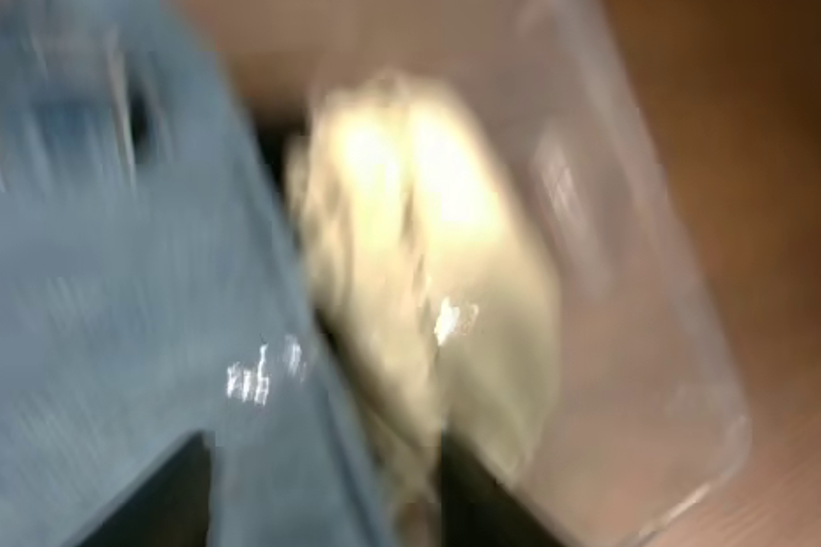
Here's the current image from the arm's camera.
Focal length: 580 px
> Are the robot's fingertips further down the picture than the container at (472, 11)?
Yes
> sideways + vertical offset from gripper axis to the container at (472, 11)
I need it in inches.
Right: 4.1 inches, then up: 2.0 inches
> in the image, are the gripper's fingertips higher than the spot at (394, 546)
Yes
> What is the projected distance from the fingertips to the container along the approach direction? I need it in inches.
15.4 inches
